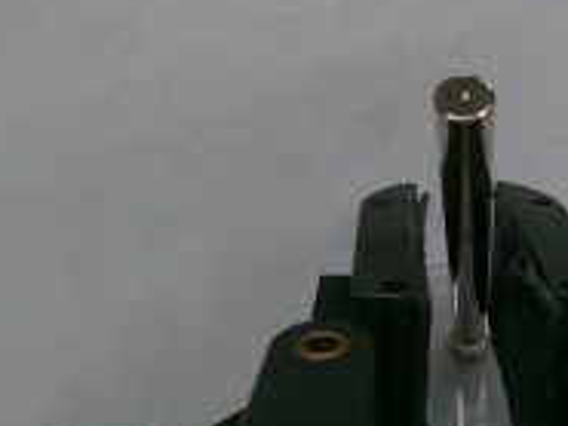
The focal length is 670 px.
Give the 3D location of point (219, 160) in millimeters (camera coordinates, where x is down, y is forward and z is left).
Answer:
(-12, 159, 14)

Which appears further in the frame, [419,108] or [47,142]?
[47,142]

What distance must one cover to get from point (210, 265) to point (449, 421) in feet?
0.204

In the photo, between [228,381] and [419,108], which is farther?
[419,108]

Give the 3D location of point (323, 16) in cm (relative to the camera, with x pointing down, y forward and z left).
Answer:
(-5.2, 17.5, -1.1)

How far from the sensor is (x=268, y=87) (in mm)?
167

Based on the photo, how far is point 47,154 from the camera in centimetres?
17.3

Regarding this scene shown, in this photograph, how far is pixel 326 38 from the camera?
0.561 ft

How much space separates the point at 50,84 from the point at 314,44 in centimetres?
7.1

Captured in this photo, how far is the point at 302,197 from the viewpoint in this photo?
0.148 m

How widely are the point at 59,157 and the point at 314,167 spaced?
6.4 centimetres

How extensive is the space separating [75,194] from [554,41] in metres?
0.120

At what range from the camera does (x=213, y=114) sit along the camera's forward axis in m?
0.167

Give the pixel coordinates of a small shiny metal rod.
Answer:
(462,209)

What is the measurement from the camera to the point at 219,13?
0.608ft

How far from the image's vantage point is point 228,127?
0.164m

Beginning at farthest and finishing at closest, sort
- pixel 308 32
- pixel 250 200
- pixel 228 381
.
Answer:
pixel 308 32 > pixel 250 200 > pixel 228 381

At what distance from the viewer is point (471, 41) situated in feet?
0.522
